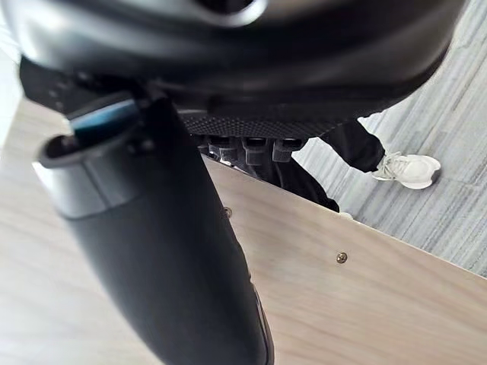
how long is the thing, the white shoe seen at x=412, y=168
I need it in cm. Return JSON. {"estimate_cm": 19.5}
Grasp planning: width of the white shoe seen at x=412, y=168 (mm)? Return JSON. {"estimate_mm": 122}
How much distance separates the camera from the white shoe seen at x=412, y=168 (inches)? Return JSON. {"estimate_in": 34.3}
